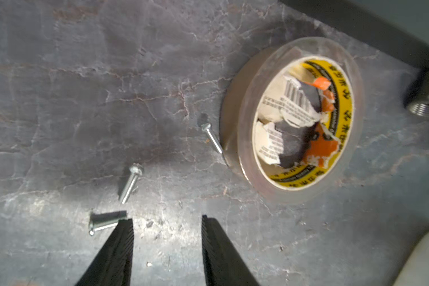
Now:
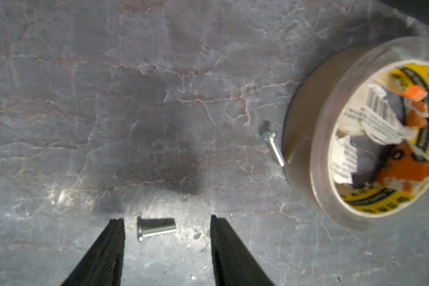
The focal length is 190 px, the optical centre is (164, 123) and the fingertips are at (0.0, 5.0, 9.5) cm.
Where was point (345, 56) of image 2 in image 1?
[264, 54]
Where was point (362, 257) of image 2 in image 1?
[299, 227]
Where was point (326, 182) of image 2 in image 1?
[253, 164]
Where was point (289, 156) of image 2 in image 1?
[226, 144]
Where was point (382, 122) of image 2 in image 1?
[298, 109]
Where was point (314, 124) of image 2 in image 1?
[238, 115]
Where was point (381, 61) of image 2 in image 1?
[287, 58]
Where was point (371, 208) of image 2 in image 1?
[295, 183]
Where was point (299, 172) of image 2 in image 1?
[234, 158]
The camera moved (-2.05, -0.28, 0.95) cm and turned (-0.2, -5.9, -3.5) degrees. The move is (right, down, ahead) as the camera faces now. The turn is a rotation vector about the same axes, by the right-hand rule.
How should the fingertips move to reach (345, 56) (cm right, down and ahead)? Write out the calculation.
Match in image 1: (264, 54)
Lens distortion: small
With the camera's turn undone = (264, 54) rotated by (0.2, 5.9, 3.5) degrees = (295, 56)
Disparity in x = 295 − 345 = -50 px
Pixels from centre = 295 − 164 = 131 px
Depth = (focal length × move right − pixels from centre × move ahead) ÷ disparity = (190 × (-2.05) − 131 × 0.95) ÷ (-50) = (-389.5 − 124.45) ÷ (-50) = -513.95 ÷ (-50) = 10.3 cm
Right of the camera ≈ 9.8 cm
Down from the camera ≈ -3.4 cm
From the fingertips = (right, down, depth) − fingertips = (9.8, -3.4, 10.3) − (0.0, 5.0, 9.5) = (9.8, -8.4, 0.8) cm
Would the fingertips close on that exact spot? no
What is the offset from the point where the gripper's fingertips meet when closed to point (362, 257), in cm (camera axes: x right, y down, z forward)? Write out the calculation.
Match in image 1: (299, 227)
Lens distortion: small
With the camera's turn undone = (299, 227) rotated by (0.2, 5.9, 3.5) degrees = (323, 244)
Disparity in x = 323 − 362 = -39 px
Pixels from centre = 323 − 164 = 159 px
Depth = (focal length × move right − pixels from centre × move ahead) ÷ disparity = (190 × (-2.05) − 159 × 0.95) ÷ (-39) = (-389.5 − 151.05) ÷ (-39) = -540.55 ÷ (-39) = 13.9 cm
Right of the camera ≈ 14.6 cm
Down from the camera ≈ 9.3 cm
From the fingertips = (right, down, depth) − fingertips = (14.6, 9.3, 13.9) − (0.0, 5.0, 9.5) = (14.6, 4.3, 4.4) cm
Would the fingertips close on that exact spot? no
